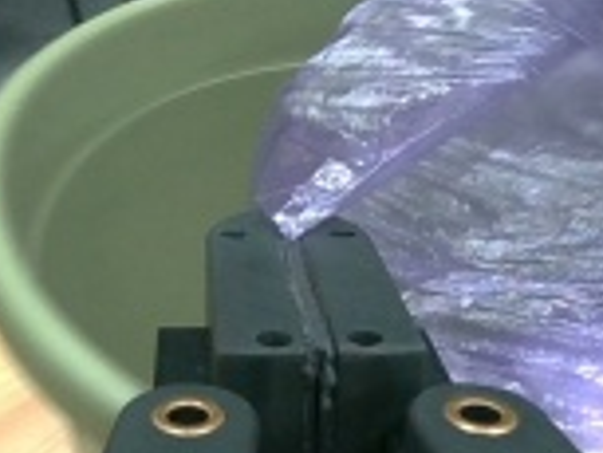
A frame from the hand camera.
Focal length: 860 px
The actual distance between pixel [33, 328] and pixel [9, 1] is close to 240.3 centimetres.
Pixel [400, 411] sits 8.3 centimetres from the camera.
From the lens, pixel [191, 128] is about 27.2 centimetres away.
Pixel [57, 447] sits 35.7 centimetres from the camera.
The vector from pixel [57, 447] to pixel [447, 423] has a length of 31.7 centimetres.
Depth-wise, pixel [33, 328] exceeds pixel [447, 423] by 6.4 centimetres.
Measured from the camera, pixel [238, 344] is 8.4 centimetres away.
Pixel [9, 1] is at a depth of 232.4 centimetres.
